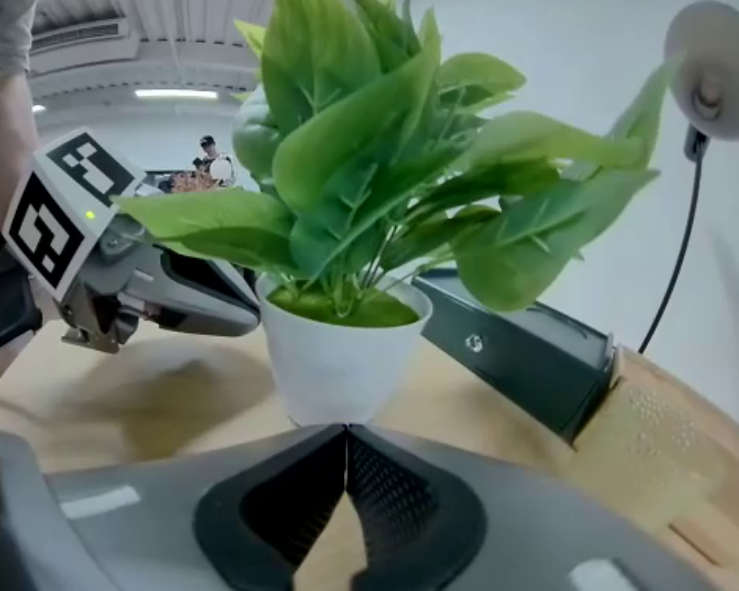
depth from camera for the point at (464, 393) roughly 8.4 inches
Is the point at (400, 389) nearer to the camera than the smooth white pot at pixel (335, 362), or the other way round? the smooth white pot at pixel (335, 362)
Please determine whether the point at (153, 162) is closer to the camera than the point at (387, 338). no
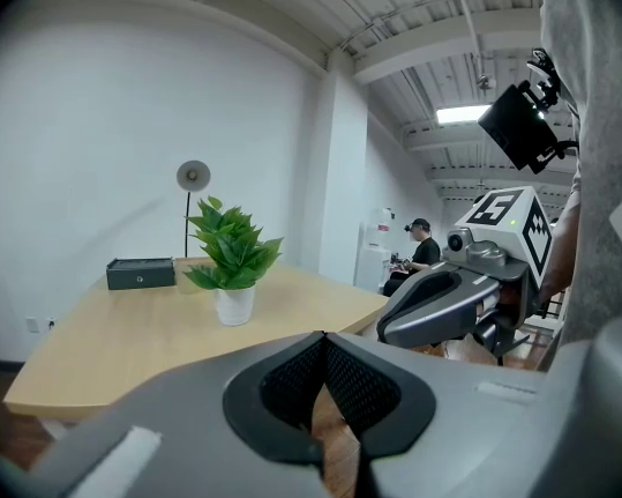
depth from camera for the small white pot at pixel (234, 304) roughly 13.8 inches
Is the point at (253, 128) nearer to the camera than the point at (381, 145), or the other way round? the point at (253, 128)
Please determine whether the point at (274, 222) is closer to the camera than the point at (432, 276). no
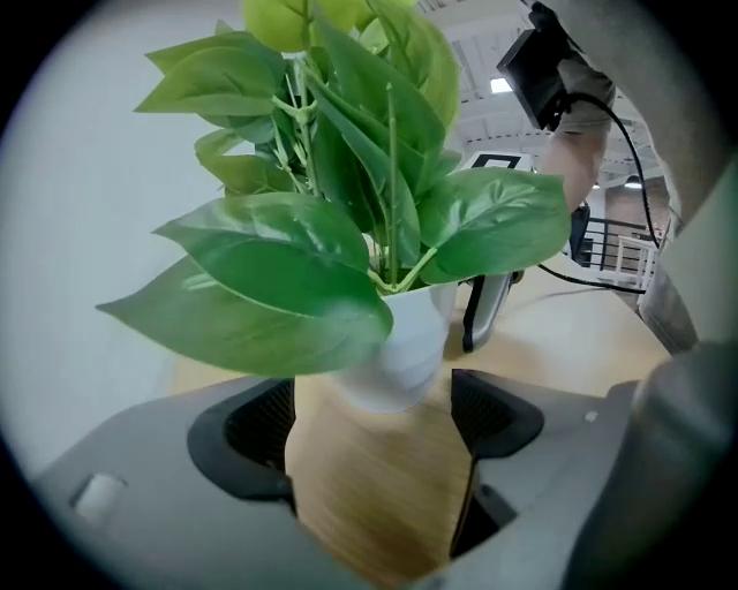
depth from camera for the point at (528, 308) roughly 7.8 inches
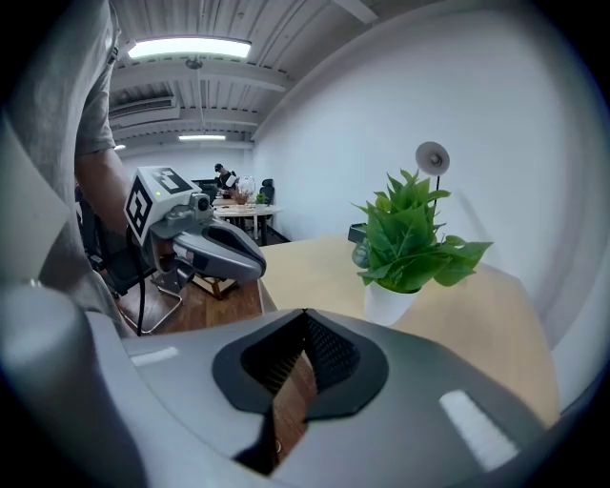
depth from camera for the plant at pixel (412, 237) roughly 6.9 inches
